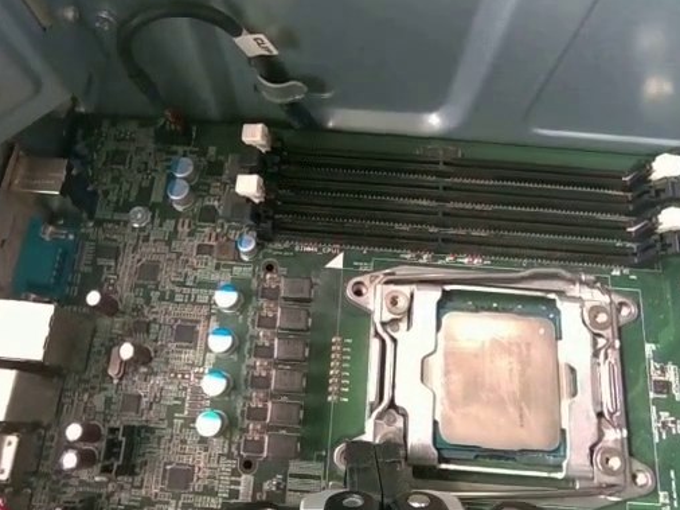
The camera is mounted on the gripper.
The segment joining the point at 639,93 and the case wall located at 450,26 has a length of 7.0 cm.
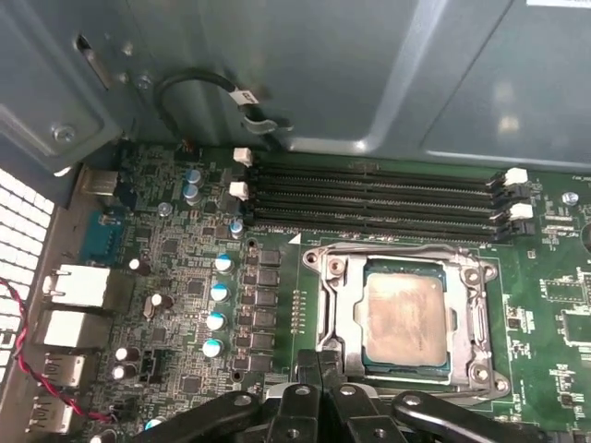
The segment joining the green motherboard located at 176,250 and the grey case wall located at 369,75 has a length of 12.8 cm.
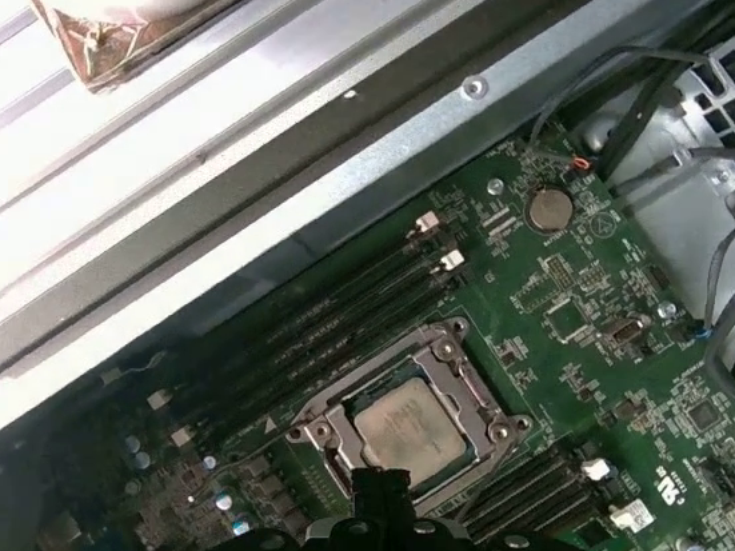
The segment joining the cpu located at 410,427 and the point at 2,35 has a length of 30.8 cm.
